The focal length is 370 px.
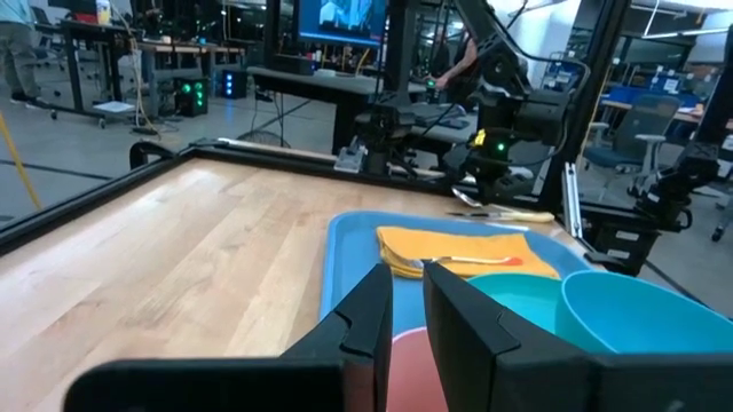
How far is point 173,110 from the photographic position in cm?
427.6

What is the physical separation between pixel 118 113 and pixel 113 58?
0.548 m

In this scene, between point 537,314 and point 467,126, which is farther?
point 467,126

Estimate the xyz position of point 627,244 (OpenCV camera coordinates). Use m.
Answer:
(0.538, 0.071, 0.767)

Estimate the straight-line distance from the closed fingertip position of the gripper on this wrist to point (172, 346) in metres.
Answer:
0.268

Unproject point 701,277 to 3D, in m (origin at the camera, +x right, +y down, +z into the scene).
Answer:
(2.367, 0.480, 2.614)

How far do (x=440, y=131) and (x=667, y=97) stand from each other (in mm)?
3620

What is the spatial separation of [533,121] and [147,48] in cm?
416.6

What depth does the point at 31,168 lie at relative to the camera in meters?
2.607

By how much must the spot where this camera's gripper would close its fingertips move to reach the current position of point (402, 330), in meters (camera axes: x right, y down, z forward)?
(0.022, 0.097, 0.249)

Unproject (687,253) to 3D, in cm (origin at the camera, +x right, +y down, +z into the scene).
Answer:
(261.2, 35.5, 300.9)

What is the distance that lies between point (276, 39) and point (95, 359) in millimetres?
1168

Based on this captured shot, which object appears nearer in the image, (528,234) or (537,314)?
(537,314)

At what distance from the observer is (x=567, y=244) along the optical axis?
24.42 inches

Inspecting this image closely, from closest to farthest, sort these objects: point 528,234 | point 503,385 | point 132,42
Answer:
1. point 503,385
2. point 528,234
3. point 132,42

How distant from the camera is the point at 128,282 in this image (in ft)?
1.177

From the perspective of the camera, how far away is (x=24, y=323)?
29.3 centimetres

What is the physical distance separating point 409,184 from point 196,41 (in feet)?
14.101

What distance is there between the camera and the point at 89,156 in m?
3.012

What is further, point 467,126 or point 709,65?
point 709,65

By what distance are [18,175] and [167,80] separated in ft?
6.689

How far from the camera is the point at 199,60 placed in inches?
172.84

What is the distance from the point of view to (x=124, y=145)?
3.345m

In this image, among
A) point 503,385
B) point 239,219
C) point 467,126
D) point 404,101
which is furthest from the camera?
point 467,126

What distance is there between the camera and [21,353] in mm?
269

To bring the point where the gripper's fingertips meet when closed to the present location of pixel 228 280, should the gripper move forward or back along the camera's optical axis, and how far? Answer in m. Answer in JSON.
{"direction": "forward", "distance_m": 0.278}

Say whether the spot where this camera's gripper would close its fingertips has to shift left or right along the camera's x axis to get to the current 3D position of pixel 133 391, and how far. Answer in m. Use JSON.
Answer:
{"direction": "left", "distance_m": 0.034}
